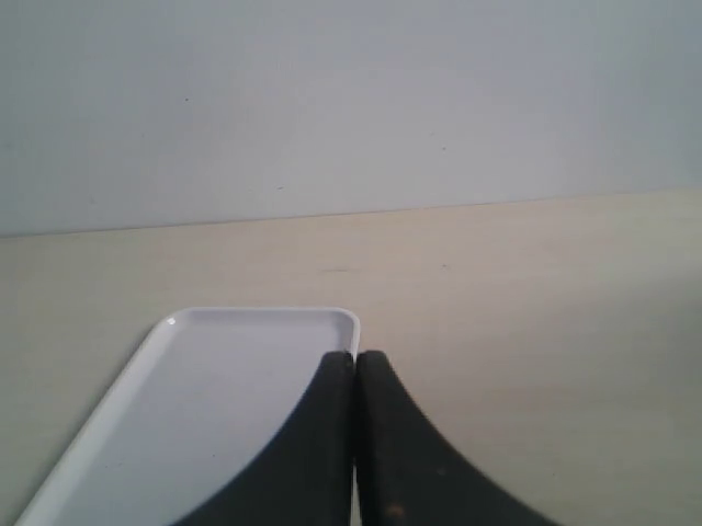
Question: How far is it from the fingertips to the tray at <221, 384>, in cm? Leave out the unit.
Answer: 35.3

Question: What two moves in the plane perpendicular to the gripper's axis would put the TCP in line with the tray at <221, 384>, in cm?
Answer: left 10.4 / down 19.2

